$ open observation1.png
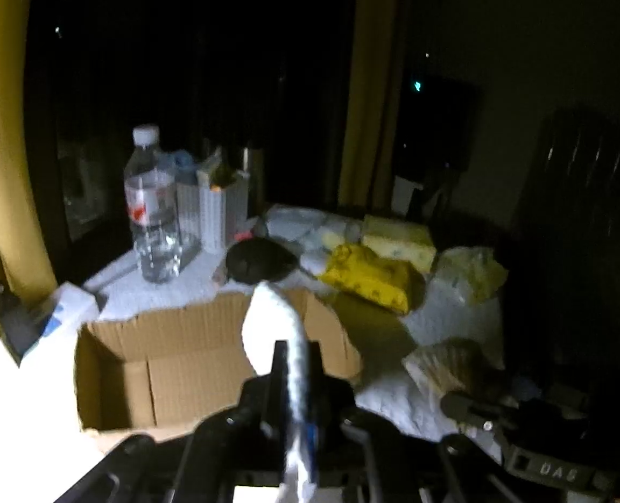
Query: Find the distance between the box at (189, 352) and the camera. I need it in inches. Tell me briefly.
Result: The range from the camera to the box at (189, 352) is 13.5 inches.
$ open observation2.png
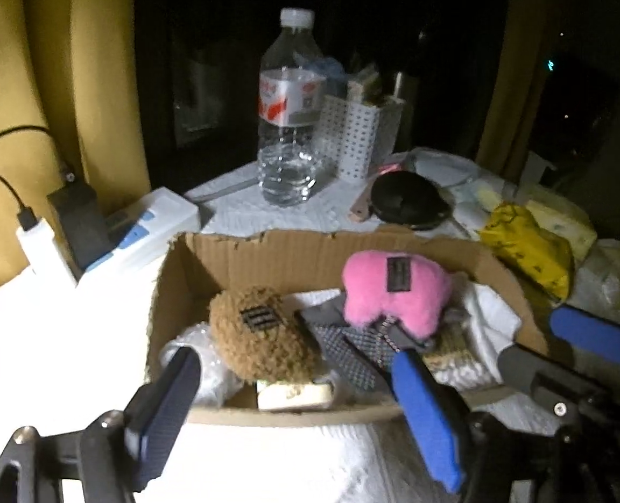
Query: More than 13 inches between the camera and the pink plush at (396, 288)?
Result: no
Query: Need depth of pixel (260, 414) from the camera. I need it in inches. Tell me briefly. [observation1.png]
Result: The depth of pixel (260, 414) is 3.4 inches.
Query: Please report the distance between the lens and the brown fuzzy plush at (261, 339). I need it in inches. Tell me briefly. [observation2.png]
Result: The depth of the brown fuzzy plush at (261, 339) is 6.9 inches.
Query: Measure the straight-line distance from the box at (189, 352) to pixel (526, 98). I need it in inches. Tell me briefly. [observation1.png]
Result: The actual distance between the box at (189, 352) and pixel (526, 98) is close to 90.8 inches.
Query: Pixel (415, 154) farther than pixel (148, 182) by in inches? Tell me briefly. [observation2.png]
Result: How much farther pixel (415, 154) is than pixel (148, 182) from the camera: 6.3 inches.
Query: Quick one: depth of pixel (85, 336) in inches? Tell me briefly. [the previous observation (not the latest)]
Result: Pixel (85, 336) is at a depth of 10.5 inches.
